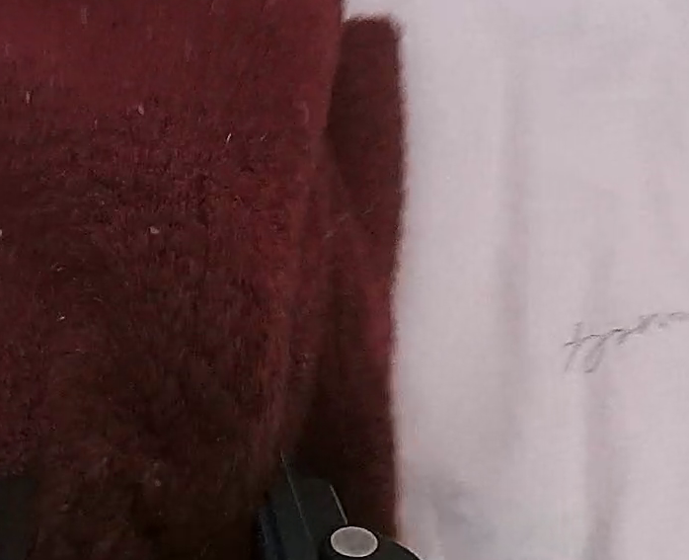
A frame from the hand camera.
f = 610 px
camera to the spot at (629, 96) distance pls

I'd estimate 22.2 cm.

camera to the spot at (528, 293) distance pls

I'd estimate 20.4 cm.

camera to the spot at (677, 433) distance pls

I'd estimate 19.5 cm.

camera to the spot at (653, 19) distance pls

I'd estimate 23.0 cm.

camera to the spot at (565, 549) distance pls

I'd estimate 18.6 cm.

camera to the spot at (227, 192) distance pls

I'd estimate 12.6 cm.

